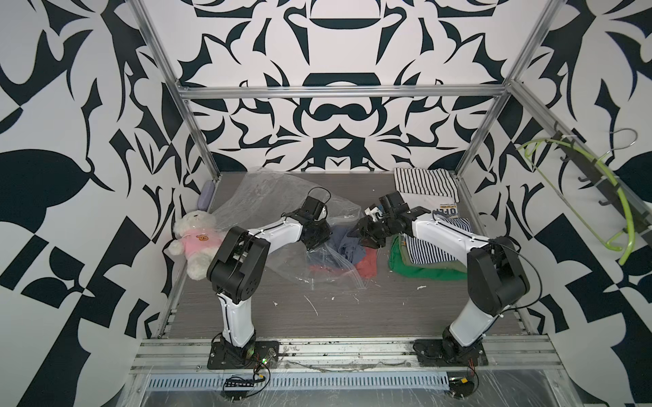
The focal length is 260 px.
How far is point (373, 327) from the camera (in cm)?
80.3
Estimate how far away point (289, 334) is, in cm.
79.6
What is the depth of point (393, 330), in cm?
80.0
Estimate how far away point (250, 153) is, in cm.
117.6
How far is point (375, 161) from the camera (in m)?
1.228
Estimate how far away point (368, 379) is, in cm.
71.5
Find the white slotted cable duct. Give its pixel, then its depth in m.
(273, 381), 0.714 m
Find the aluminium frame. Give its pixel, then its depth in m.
(457, 371), 0.741 m
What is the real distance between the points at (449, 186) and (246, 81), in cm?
95.1
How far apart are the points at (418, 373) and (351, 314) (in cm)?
24.0
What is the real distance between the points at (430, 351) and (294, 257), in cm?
50.8
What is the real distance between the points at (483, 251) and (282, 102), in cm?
83.3
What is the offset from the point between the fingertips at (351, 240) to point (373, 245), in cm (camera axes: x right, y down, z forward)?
6.3, 0.6, -5.7
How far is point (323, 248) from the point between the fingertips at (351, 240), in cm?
10.5
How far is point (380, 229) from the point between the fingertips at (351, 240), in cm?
13.2
